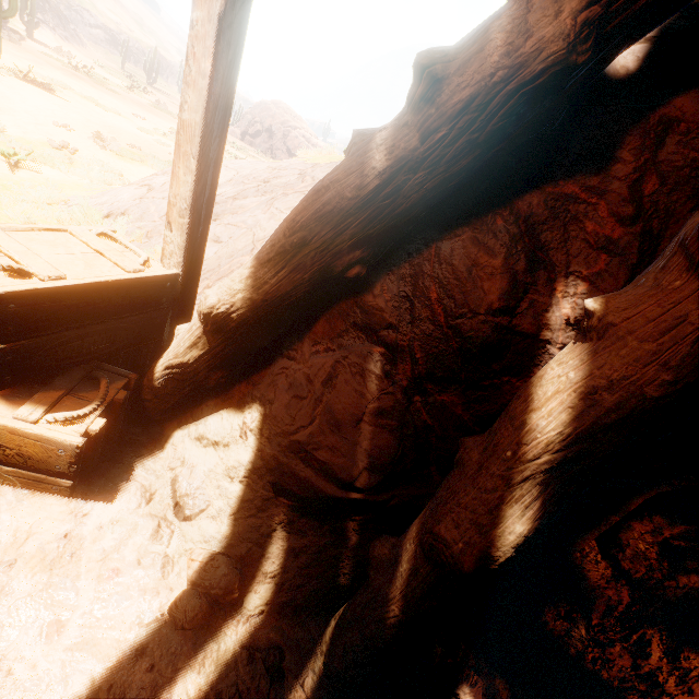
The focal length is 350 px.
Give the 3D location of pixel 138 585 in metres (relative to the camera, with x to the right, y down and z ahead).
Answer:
(-1.10, 1.24, 1.83)

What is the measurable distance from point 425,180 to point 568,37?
1.82 ft

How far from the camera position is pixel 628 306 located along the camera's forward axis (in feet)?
3.44

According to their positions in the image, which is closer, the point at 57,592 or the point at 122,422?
the point at 57,592

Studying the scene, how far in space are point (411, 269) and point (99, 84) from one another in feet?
92.1

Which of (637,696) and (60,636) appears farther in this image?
(637,696)

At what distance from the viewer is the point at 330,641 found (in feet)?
6.33

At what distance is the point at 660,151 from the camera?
124 cm

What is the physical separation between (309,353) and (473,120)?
1.32 metres

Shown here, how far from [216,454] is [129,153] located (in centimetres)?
1190

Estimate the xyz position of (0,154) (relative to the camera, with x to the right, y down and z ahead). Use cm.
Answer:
(-595, -332, 596)

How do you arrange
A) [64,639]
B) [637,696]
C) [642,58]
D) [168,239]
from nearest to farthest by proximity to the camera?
1. [642,58]
2. [64,639]
3. [637,696]
4. [168,239]

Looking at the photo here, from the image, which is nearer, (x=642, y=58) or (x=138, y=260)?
(x=642, y=58)

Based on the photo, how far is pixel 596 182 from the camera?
1.32 metres

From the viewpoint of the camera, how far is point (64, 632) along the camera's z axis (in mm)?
1574

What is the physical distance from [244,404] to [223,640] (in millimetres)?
1234

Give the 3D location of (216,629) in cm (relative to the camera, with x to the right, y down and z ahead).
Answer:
(-69, 146, 183)

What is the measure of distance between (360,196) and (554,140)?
2.72 feet

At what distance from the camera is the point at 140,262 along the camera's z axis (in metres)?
2.29

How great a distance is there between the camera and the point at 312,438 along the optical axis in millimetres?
1972

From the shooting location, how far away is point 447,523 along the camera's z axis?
1353 mm

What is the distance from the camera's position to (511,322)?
148 centimetres

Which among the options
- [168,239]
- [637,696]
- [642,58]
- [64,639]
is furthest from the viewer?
[168,239]
